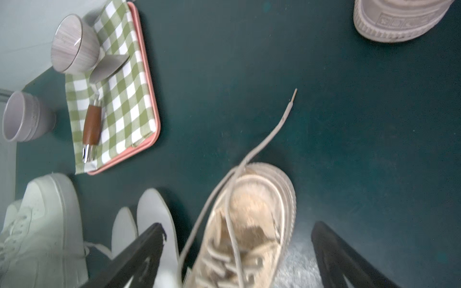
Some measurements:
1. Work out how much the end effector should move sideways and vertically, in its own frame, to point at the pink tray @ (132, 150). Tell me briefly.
It's 7.6 inches left and 2.5 inches down.
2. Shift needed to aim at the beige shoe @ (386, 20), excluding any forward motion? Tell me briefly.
Correction is 5.7 inches right and 4.6 inches up.
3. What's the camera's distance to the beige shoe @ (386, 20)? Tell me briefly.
Approximately 6.1 inches.
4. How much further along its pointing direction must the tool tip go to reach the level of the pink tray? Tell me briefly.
8.0 inches from the fingertips.
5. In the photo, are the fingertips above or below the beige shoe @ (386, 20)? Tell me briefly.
In the photo, the fingertips are below the beige shoe @ (386, 20).
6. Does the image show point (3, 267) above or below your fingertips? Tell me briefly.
In the image, point (3, 267) is below the fingertips.
